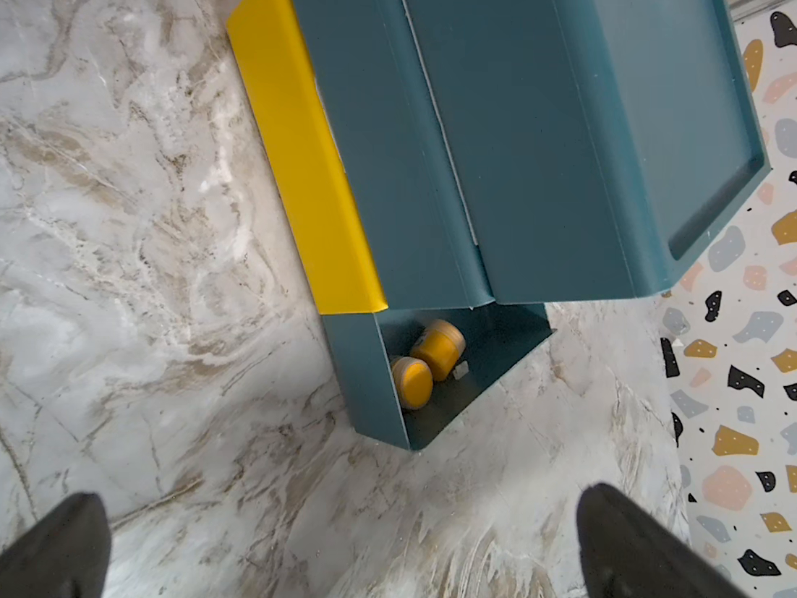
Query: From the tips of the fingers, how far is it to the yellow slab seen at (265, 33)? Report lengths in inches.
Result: 10.5 inches
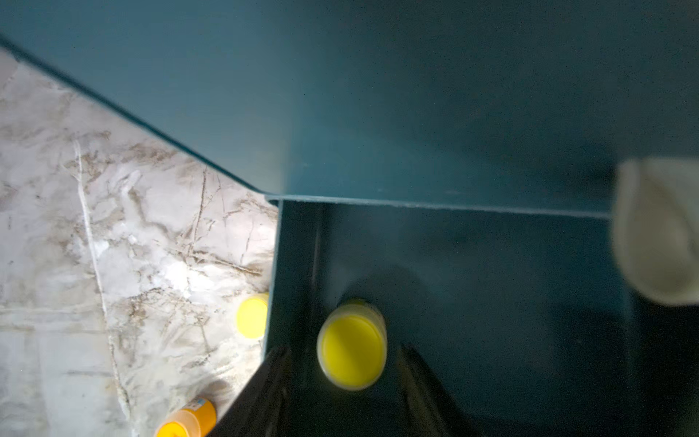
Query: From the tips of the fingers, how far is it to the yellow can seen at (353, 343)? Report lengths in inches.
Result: 0.9 inches
